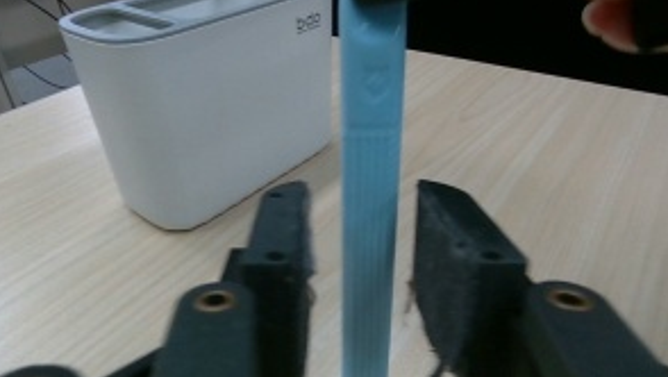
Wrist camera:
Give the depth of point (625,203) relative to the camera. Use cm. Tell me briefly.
The depth of point (625,203) is 29.5 centimetres.

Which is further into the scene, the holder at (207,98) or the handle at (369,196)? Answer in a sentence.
Measured from the camera, the farther of the holder at (207,98) and the handle at (369,196) is the holder.

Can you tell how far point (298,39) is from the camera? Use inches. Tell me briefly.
Point (298,39) is at a depth of 11.2 inches.

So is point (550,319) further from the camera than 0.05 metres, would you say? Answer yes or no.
Yes.

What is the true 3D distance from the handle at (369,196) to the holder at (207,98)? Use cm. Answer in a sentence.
Taking depth into account, the handle at (369,196) and the holder at (207,98) are 17.9 centimetres apart.

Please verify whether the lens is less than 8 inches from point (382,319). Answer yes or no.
Yes.

